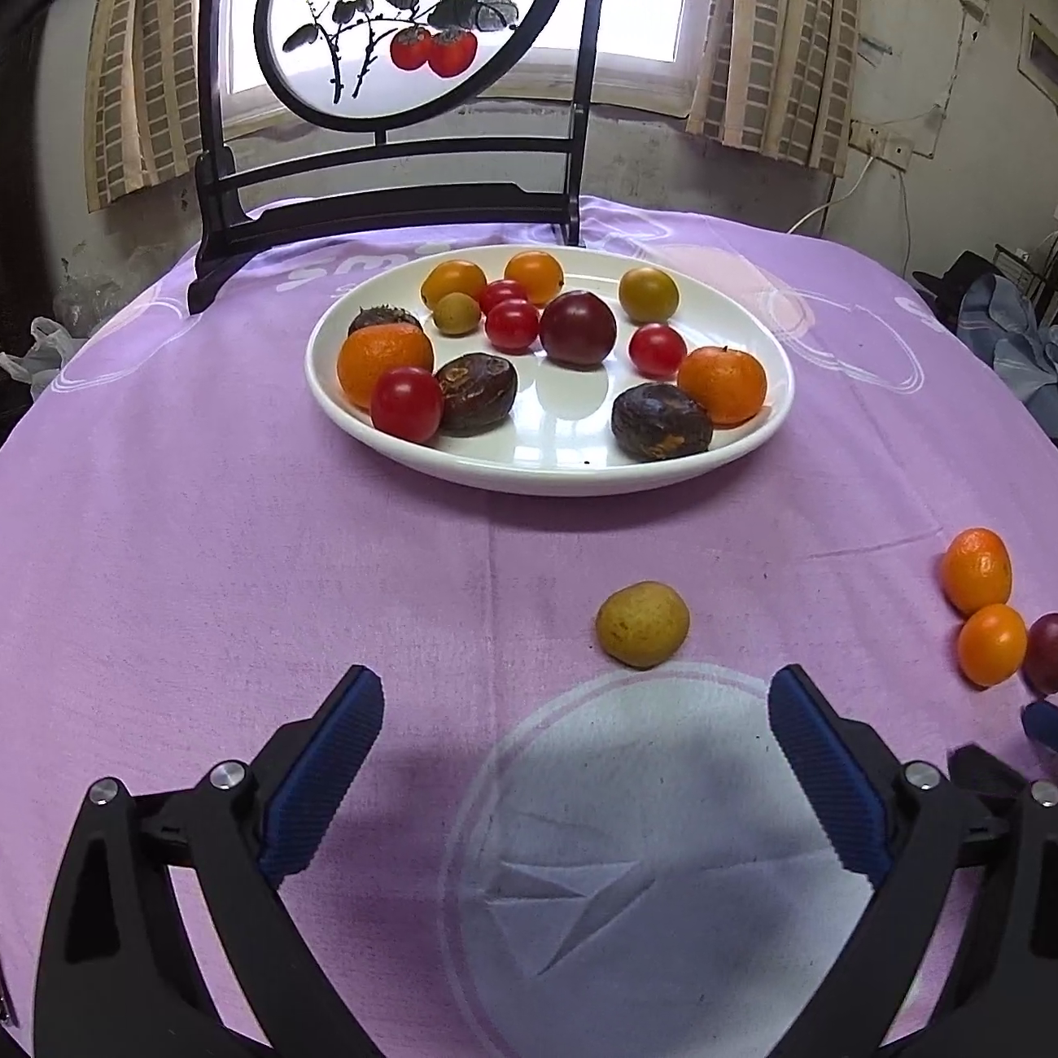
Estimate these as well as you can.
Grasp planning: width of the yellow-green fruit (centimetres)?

3 centimeters.

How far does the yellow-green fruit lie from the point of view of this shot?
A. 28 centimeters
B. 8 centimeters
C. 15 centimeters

C

